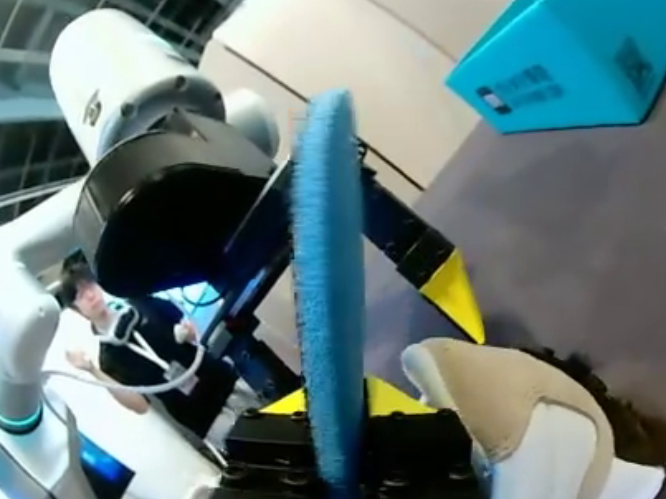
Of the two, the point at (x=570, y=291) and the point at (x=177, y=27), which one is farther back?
the point at (x=177, y=27)

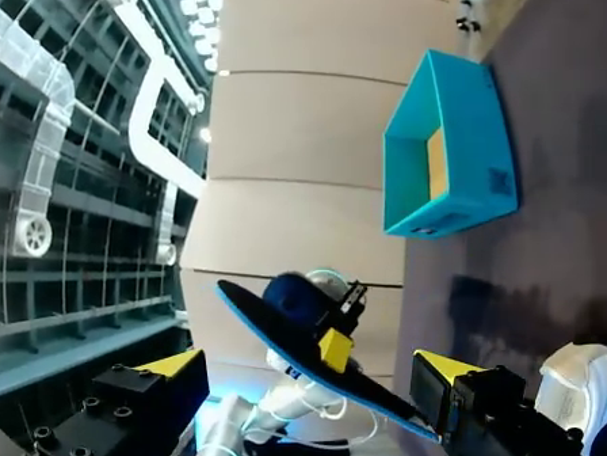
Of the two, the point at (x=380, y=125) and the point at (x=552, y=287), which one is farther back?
the point at (x=380, y=125)

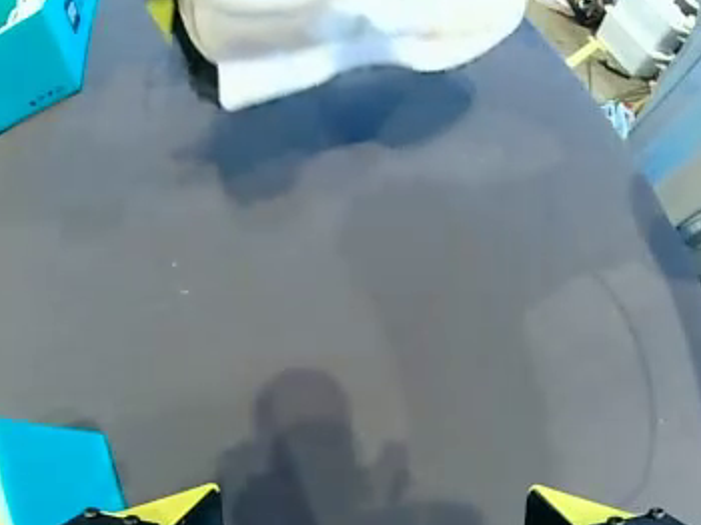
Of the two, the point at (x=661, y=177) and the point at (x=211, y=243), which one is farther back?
the point at (x=661, y=177)

